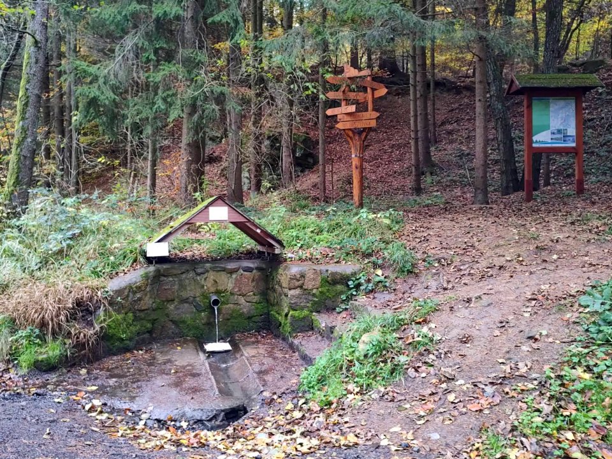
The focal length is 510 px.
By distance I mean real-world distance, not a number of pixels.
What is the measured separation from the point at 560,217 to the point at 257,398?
6.45 m

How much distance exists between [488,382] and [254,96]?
8884 mm

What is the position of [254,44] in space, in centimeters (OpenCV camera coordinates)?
(-119, -421, 1162)

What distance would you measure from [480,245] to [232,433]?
4.89 metres

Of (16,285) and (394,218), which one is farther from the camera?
(394,218)

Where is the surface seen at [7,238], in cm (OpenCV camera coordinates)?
(-492, 14, 839)

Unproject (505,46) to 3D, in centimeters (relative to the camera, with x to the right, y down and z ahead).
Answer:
(396, -363, 1012)

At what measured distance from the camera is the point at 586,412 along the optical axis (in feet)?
12.7

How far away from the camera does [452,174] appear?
1587 centimetres

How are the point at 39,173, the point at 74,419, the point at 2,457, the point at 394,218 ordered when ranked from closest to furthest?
the point at 2,457
the point at 74,419
the point at 394,218
the point at 39,173

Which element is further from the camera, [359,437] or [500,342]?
[500,342]

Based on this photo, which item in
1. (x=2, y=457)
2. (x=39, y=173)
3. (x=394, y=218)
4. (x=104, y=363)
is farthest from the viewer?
(x=39, y=173)

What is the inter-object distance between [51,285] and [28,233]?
6.10 ft

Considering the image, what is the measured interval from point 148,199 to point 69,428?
5.64 metres

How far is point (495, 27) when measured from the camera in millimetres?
10812

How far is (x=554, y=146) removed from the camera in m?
10.4

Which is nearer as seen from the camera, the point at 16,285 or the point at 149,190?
the point at 16,285

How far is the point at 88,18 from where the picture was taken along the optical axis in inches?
481

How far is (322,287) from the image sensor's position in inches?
301

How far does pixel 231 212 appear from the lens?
24.1 ft

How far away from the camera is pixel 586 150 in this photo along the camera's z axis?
15656 mm

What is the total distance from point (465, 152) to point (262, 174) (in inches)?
292

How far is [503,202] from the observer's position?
11.3m
